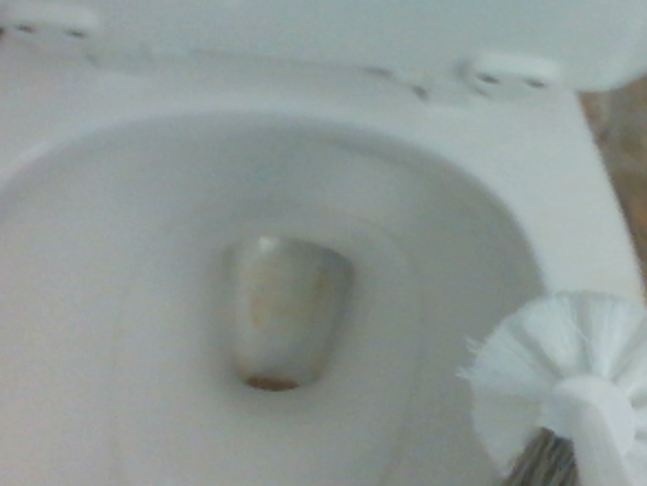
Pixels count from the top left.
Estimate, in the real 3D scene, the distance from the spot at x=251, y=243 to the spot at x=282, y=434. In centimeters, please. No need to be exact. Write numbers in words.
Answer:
twelve centimetres
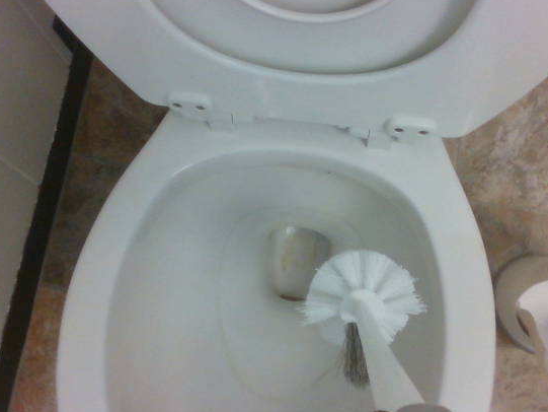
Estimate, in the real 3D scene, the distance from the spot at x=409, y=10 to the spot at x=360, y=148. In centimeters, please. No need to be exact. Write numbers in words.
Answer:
seventeen centimetres
